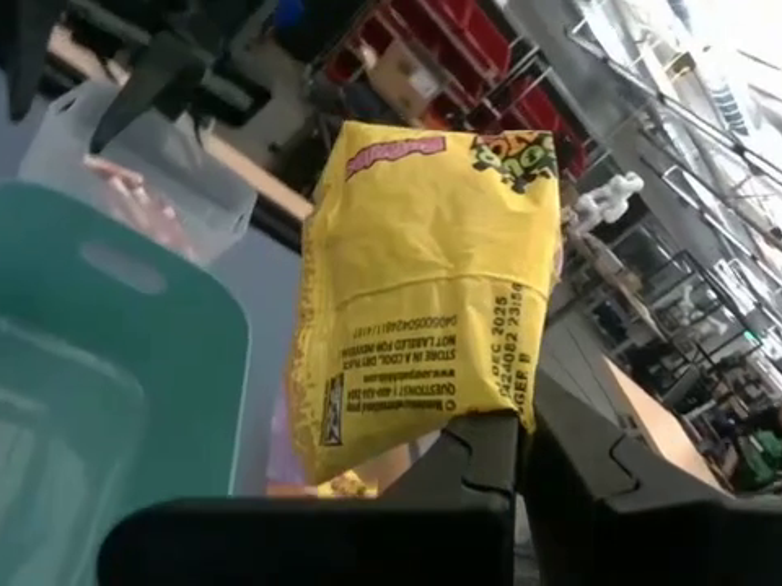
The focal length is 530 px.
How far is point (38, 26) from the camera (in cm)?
25.4
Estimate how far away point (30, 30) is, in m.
0.25
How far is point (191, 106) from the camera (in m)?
0.33
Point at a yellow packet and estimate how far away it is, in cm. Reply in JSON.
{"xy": [424, 293], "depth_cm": 9.3}
